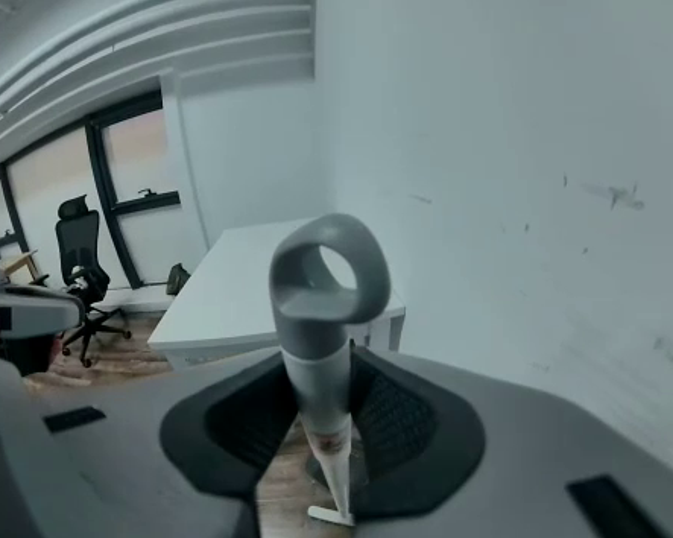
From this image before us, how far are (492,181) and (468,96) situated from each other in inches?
4.25

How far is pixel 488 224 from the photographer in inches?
9.43

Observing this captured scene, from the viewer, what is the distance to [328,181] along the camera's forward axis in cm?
127.1

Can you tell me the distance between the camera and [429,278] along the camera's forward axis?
40.0 centimetres

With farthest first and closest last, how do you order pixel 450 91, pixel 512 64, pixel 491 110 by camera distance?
1. pixel 450 91
2. pixel 491 110
3. pixel 512 64

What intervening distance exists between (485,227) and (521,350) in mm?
146

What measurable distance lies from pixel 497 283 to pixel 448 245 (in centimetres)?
10.1

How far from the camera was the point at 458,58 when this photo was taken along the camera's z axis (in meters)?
0.193

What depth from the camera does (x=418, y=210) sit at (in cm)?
39.0

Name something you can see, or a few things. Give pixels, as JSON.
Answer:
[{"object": "broom", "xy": [325, 339]}]

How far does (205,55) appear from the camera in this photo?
0.984m

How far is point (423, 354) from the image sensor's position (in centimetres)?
46.8

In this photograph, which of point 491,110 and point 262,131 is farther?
point 262,131

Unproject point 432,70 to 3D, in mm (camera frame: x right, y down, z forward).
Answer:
(143, -278, 244)

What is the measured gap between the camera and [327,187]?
4.505ft

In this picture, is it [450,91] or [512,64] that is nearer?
[512,64]

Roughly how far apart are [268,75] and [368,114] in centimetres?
118.5

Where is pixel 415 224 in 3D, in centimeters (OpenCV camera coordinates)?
(14.8, -8.1, 41.2)
